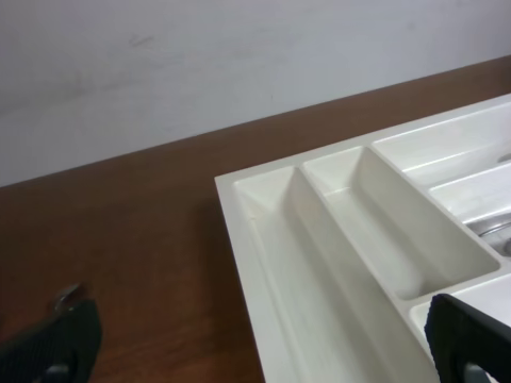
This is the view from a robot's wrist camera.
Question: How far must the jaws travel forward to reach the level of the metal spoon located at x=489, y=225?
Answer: 20.1 centimetres ahead.

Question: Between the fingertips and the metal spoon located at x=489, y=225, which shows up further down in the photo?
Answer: The fingertips are further down in the photo.

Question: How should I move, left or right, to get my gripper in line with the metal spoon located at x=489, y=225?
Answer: Hmm, right.

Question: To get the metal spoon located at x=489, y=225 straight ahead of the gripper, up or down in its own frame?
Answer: The gripper should go down.

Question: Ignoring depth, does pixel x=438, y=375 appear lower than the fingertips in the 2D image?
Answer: Yes.

